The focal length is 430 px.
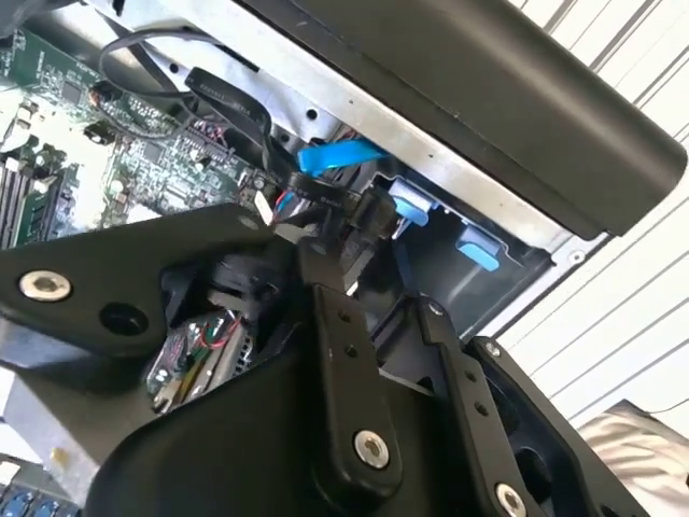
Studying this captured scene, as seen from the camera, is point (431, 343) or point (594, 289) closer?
point (431, 343)

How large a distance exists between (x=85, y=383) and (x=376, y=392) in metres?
0.048

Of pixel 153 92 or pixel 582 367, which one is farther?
pixel 582 367

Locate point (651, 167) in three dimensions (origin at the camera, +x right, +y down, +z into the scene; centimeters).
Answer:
(9.3, -2.7, 12.7)

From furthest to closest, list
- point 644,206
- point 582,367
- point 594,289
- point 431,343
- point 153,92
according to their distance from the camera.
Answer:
1. point 582,367
2. point 594,289
3. point 153,92
4. point 644,206
5. point 431,343

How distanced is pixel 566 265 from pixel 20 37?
13.01 inches

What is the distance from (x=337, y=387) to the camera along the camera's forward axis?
75 mm

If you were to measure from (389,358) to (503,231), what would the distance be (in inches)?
2.65

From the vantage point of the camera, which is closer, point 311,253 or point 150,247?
point 150,247

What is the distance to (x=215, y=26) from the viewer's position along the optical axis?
11.5 cm

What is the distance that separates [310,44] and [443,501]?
4.38 inches

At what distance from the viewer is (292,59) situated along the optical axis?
0.117 metres

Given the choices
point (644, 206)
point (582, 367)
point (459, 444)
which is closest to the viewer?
point (459, 444)

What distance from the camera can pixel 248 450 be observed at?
64 mm

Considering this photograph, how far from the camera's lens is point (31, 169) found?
0.953ft

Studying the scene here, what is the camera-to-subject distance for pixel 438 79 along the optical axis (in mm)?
117

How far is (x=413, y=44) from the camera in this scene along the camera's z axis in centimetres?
11.3

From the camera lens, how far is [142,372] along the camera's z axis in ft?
0.223

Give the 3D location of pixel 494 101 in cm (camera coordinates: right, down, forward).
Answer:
(4.3, -4.3, 11.9)

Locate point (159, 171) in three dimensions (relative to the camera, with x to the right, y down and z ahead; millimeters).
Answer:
(-129, -60, 299)

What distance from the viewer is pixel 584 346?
14.70 inches

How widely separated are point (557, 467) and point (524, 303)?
73 millimetres

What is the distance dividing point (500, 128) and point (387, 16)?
0.044 metres
